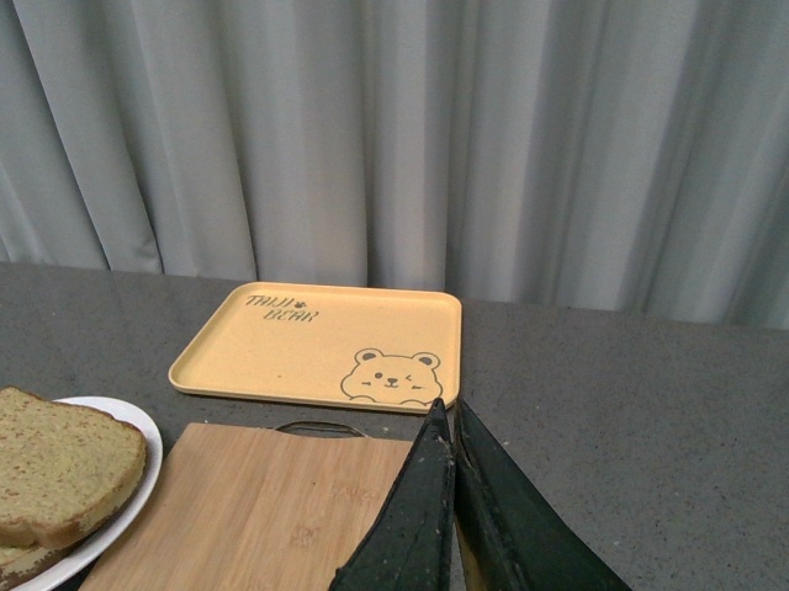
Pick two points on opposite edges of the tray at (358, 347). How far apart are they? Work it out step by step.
Physical size ≈ 31.0 cm
Opposite edges: (195, 337), (459, 354)
Apparent size = √((459 − 195)² + (354 − 337)²) = 265 px
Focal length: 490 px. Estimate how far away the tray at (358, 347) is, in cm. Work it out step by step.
Depth = focal length × physical size / apparent size = 490 × 31.0 / 265 = 57.3 cm
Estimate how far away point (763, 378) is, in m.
0.532
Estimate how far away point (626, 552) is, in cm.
35.9
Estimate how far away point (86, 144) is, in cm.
61.6
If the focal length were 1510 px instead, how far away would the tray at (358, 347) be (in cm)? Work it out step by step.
Depth = focal length × physical size / apparent size = 1510 × 31.0 / 265 = 176.6 cm
